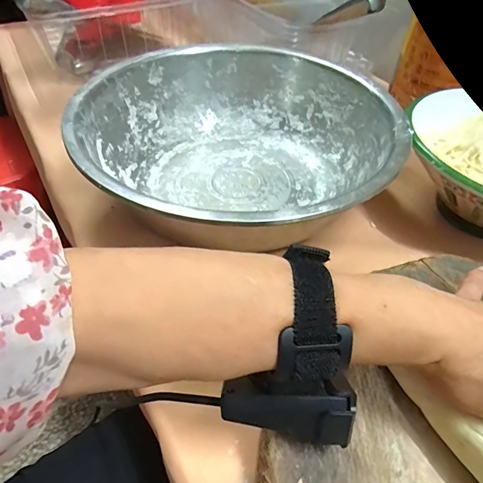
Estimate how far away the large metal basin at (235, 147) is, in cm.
43.2
